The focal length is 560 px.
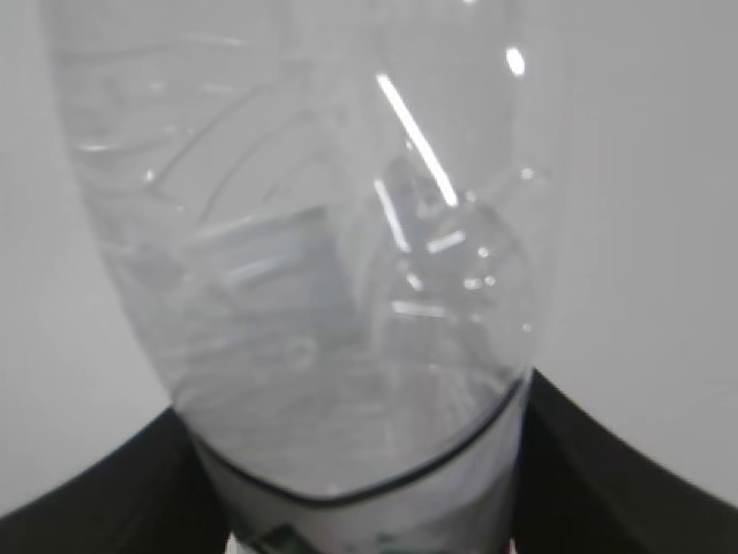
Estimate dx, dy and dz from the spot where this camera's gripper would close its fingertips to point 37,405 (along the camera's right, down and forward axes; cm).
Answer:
(-17.4, 5.3, 17.8)

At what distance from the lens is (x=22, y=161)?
318mm

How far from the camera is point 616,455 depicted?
79 millimetres

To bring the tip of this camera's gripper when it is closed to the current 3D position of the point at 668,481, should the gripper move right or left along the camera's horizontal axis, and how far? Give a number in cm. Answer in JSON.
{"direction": "right", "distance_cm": 3.9}

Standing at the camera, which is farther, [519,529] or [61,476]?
[61,476]

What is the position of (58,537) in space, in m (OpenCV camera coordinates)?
(-0.034, 0.030, 0.061)

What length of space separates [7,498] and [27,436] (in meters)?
0.030

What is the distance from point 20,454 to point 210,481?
0.853ft

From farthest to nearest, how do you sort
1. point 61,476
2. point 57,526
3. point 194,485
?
point 61,476, point 194,485, point 57,526

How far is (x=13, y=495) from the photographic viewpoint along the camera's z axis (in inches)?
11.08

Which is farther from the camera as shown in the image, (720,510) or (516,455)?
(516,455)

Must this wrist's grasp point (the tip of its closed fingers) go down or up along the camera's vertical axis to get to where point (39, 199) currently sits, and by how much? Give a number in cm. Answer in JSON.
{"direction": "up", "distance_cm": 5.8}

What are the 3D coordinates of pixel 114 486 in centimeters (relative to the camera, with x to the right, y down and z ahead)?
(-3.3, 2.9, 7.3)

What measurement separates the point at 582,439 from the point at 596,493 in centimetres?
1.4

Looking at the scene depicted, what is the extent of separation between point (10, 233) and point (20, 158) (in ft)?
0.145

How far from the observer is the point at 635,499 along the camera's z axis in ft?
0.224

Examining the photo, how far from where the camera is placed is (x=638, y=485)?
0.072 meters

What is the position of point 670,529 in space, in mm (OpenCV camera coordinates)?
(32, 29, 61)

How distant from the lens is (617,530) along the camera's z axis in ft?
0.205

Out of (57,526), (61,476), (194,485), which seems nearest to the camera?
(57,526)

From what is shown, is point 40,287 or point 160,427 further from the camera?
point 40,287

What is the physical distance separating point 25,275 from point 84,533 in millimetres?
290

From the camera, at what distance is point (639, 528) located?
62 millimetres

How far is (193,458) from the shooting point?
8.3 centimetres

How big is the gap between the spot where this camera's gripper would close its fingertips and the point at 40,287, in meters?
0.260

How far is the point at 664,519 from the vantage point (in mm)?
64
